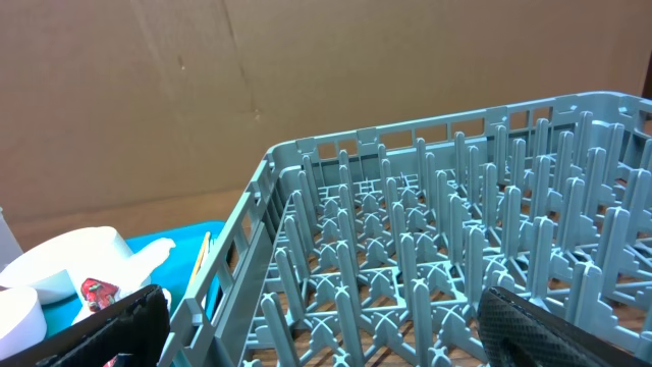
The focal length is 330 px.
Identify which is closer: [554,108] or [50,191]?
[554,108]

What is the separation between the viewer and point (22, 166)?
652 millimetres

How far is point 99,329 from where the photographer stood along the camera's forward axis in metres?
0.067

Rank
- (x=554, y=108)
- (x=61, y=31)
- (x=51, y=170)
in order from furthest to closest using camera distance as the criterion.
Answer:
(x=51, y=170) → (x=61, y=31) → (x=554, y=108)

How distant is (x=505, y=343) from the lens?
0.269 ft

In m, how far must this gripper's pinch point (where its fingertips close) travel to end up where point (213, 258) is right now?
0.198

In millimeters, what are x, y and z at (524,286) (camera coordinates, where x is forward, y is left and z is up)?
(294, -180, -94)

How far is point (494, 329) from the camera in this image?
0.285ft

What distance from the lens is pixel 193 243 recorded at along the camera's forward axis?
47.8 cm

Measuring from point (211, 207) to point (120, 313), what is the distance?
1.814 feet

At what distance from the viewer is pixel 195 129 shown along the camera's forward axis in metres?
0.608

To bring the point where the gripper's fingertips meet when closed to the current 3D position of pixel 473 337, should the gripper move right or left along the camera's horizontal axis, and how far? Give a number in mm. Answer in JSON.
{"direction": "right", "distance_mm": 115}

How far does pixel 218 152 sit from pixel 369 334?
456mm

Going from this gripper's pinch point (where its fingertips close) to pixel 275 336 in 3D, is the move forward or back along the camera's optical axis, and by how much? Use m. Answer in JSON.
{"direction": "forward", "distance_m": 0.157}

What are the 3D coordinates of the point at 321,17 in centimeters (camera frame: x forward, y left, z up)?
(52.5, 0.3, 26.2)

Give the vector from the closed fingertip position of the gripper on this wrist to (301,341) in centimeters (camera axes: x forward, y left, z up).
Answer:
(20.0, 1.9, -10.7)

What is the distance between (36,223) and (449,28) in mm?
910

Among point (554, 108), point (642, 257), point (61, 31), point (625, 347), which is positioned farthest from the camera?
point (61, 31)

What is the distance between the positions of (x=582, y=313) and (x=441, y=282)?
106mm

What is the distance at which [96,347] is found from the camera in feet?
0.217

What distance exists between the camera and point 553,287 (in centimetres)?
29.2

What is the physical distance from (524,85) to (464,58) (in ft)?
0.384

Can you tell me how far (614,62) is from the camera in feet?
1.775

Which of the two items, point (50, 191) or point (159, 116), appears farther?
point (50, 191)

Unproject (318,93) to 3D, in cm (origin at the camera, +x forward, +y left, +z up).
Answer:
(57.3, 0.8, 15.4)

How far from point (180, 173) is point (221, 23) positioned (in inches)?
11.37
